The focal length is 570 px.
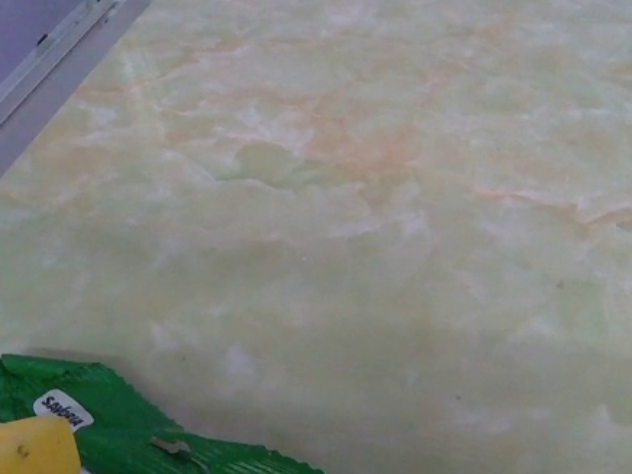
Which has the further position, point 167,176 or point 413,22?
point 413,22

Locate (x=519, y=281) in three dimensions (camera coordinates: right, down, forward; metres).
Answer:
(0.074, 0.016, 0.204)

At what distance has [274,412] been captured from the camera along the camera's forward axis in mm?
177

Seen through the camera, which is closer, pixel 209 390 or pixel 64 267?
pixel 209 390

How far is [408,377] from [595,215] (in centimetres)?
10.8

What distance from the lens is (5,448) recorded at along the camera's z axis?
8.0cm

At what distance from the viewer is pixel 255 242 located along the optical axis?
224mm

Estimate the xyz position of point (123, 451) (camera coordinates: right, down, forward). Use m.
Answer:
(-0.051, 0.057, 0.155)

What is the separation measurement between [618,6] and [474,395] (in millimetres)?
283

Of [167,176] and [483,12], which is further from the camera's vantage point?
[483,12]

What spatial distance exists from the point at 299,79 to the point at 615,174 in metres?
0.16

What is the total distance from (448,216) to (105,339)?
136 millimetres

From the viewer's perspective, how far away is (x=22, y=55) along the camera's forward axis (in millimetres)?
389

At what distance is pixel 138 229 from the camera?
232 mm

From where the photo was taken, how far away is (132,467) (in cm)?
15.2

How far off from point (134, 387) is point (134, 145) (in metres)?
0.13

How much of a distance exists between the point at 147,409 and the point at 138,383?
0.02m

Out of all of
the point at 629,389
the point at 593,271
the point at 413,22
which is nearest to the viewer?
the point at 629,389

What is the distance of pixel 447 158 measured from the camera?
0.25 m

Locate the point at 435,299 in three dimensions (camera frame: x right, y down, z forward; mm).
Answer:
(43, 22, 201)

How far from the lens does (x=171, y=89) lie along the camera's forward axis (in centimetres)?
29.8

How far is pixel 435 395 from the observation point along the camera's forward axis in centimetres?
17.7

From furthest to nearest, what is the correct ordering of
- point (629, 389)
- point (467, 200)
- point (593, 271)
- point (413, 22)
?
point (413, 22) → point (467, 200) → point (593, 271) → point (629, 389)
